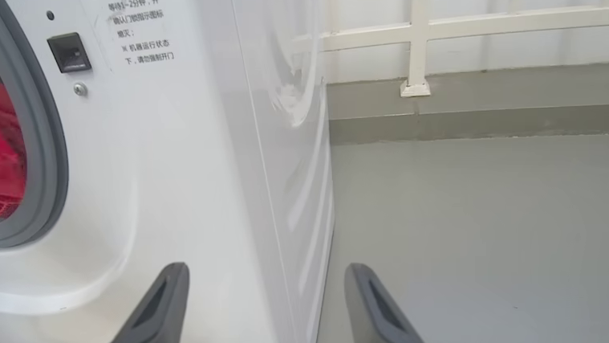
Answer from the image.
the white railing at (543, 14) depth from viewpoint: 905 mm
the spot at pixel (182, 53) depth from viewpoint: 196 mm
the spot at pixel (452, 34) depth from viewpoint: 927 mm
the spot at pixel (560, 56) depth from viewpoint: 1040 mm
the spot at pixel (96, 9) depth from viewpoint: 189 mm
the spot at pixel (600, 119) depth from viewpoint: 897 mm
